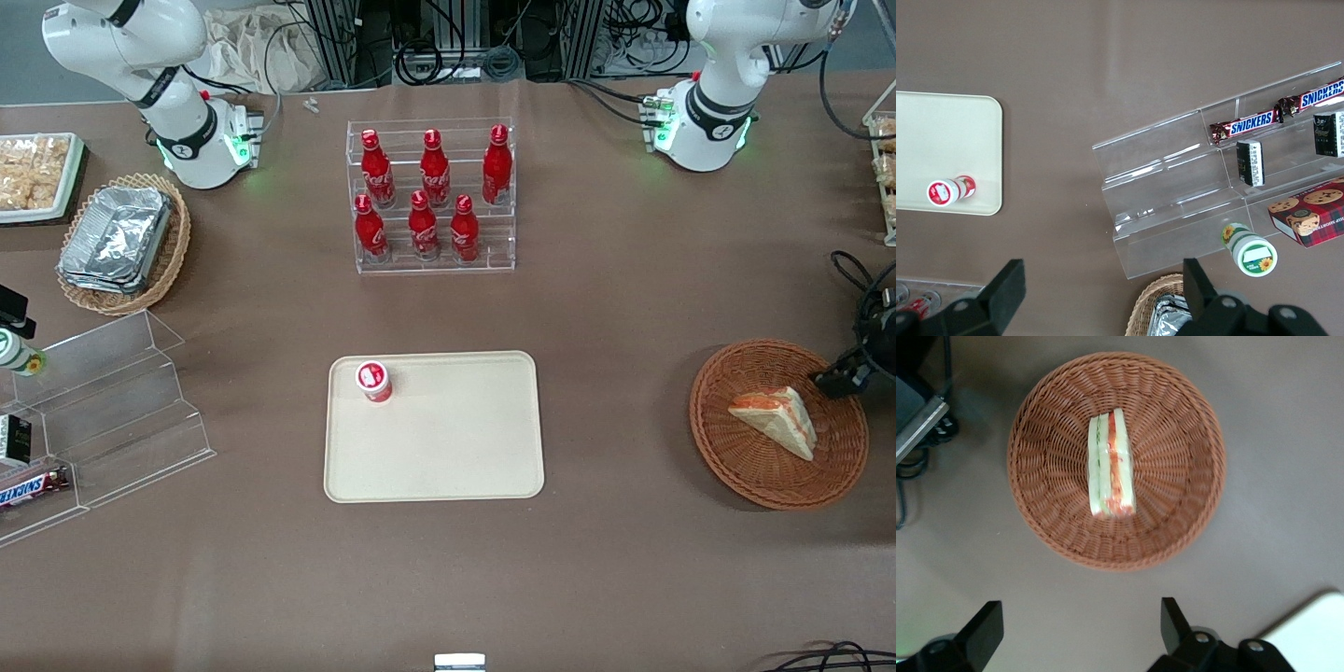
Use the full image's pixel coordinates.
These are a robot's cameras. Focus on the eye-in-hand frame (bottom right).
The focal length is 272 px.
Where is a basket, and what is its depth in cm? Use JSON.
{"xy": [1050, 526], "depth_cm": 41.2}
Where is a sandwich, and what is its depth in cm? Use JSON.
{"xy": [1111, 463], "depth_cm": 32.2}
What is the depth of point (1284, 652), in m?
0.49
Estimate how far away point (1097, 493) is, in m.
0.31
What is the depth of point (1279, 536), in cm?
43.0
